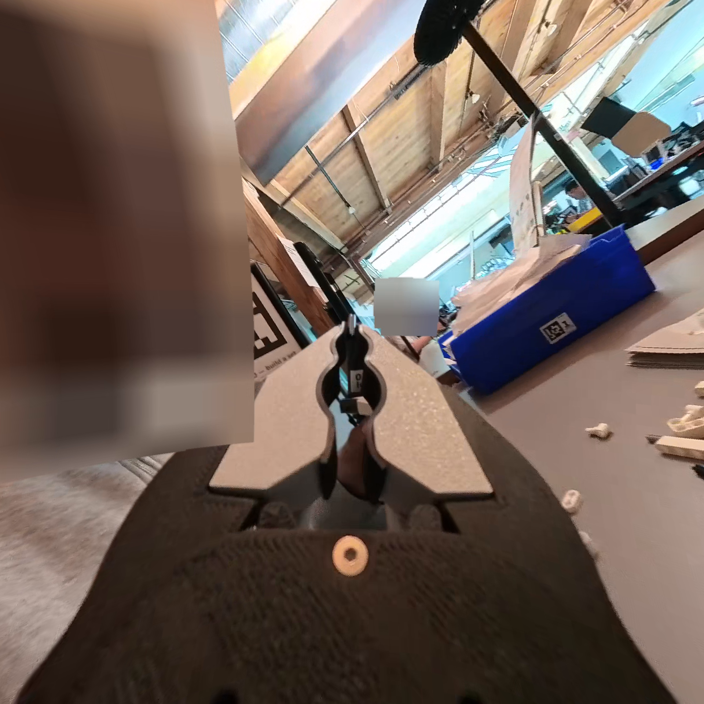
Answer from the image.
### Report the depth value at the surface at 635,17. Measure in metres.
4.43 m

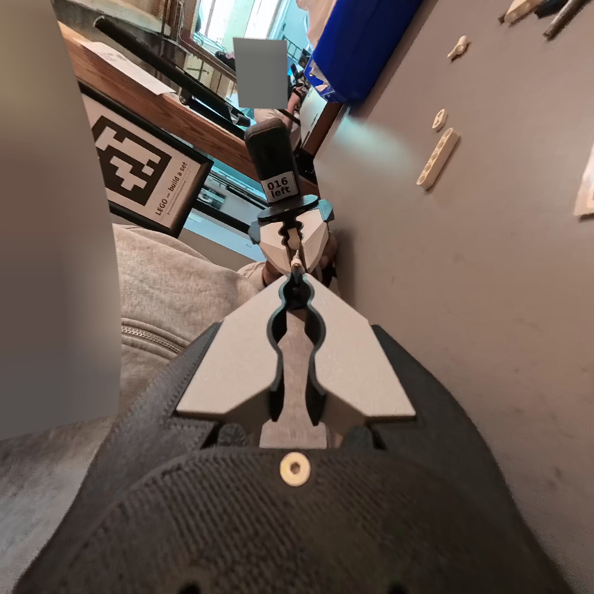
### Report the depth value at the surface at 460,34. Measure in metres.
0.22 m

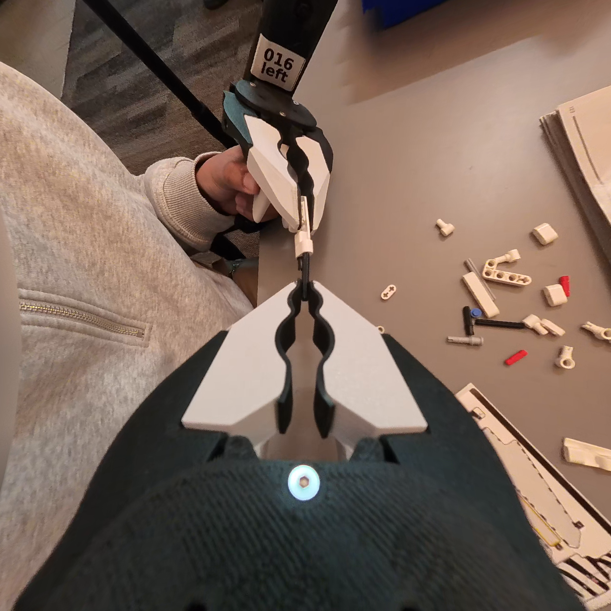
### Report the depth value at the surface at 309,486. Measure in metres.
0.05 m

